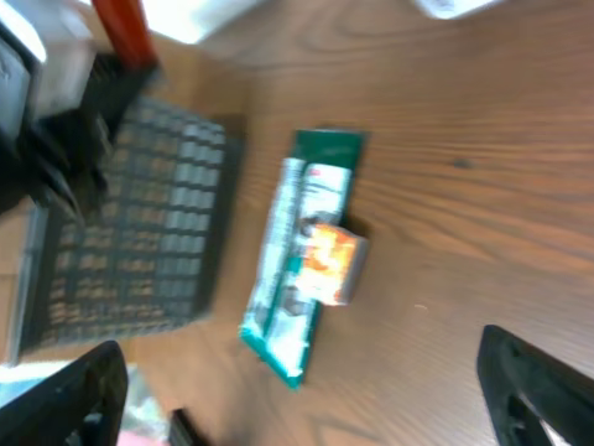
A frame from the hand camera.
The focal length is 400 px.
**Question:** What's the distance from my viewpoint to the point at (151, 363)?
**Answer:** 0.894 meters

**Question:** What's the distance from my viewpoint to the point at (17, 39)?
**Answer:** 0.143 meters

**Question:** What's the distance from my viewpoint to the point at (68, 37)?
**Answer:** 0.155 meters

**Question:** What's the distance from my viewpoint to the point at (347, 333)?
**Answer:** 0.418 meters

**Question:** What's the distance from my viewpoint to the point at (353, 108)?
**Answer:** 0.457 meters

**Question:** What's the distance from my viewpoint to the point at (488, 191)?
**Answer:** 0.315 meters

